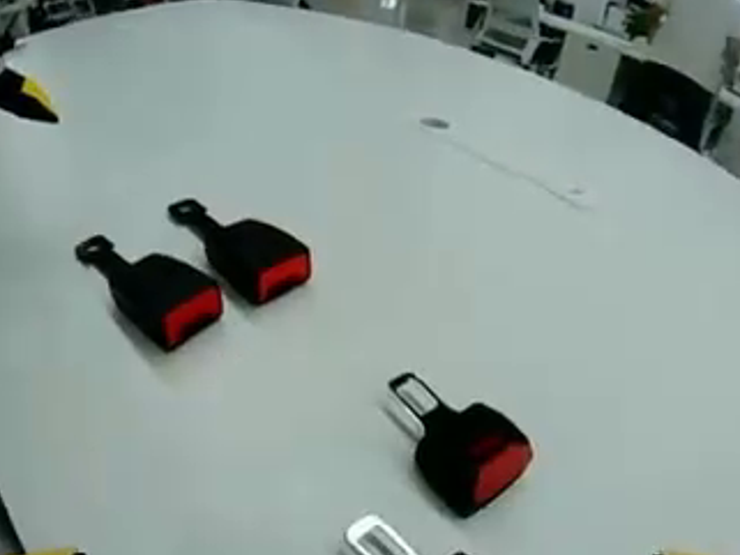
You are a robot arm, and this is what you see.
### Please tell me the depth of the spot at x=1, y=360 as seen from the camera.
267 millimeters

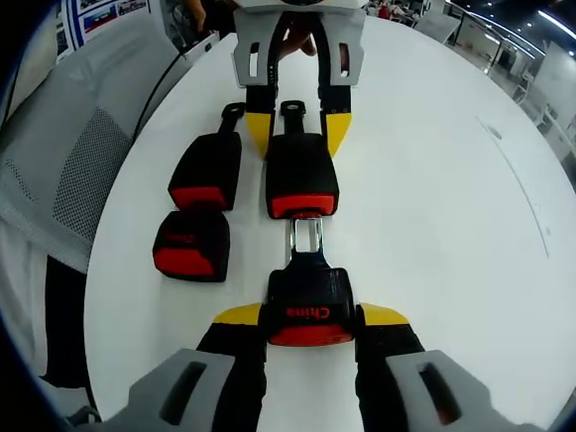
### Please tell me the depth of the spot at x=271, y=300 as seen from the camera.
117 millimeters

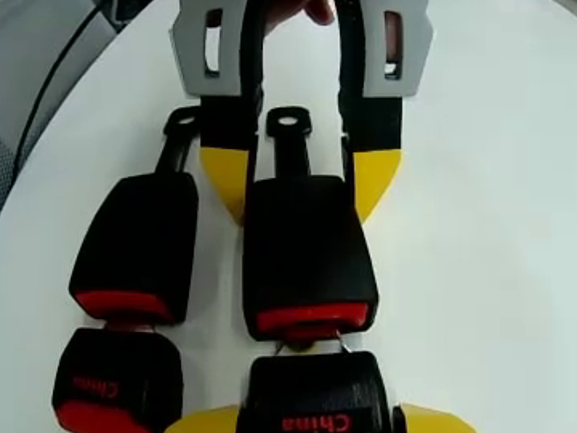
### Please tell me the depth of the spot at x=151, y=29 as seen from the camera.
359 millimeters

